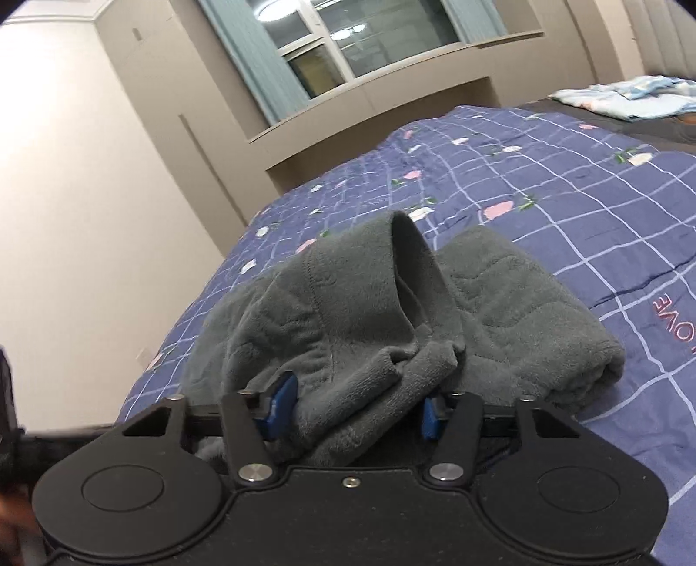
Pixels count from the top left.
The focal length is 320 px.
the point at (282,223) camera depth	0.9 meters
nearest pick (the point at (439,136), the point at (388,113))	the point at (439,136)
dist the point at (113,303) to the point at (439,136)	1.4 meters
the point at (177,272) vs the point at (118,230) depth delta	0.3 meters
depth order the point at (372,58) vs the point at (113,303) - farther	the point at (372,58)
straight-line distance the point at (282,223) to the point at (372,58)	1.9 meters
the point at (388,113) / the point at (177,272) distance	1.5 meters
